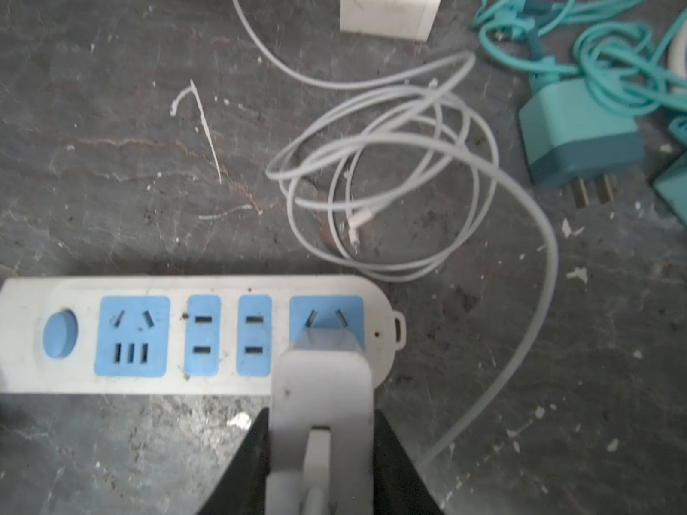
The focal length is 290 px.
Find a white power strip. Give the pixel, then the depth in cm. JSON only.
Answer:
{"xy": [190, 333], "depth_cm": 12.4}

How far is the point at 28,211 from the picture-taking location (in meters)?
0.164

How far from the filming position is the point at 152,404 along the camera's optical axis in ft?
0.490

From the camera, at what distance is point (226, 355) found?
12.4 centimetres

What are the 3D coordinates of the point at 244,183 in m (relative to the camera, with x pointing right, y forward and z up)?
(-0.061, 0.171, 0.042)

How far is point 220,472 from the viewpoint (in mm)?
145

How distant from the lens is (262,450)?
0.074m

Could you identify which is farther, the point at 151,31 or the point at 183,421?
the point at 151,31

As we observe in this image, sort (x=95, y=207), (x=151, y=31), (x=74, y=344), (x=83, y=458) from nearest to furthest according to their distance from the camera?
(x=74, y=344) → (x=83, y=458) → (x=95, y=207) → (x=151, y=31)

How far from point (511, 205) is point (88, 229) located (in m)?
0.250

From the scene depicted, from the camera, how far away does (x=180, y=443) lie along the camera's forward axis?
14.7 cm

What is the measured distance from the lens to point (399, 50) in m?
0.188

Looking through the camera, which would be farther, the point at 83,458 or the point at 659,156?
the point at 659,156

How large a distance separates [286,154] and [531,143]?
0.140m

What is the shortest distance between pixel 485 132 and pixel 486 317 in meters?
0.103

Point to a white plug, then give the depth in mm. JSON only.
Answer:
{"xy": [323, 391], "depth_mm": 75}

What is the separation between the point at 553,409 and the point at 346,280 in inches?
4.96

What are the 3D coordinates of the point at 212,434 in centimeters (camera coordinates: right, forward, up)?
(-7.0, 14.8, -8.8)

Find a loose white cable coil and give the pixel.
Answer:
(392, 179)

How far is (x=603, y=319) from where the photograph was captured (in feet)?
0.541
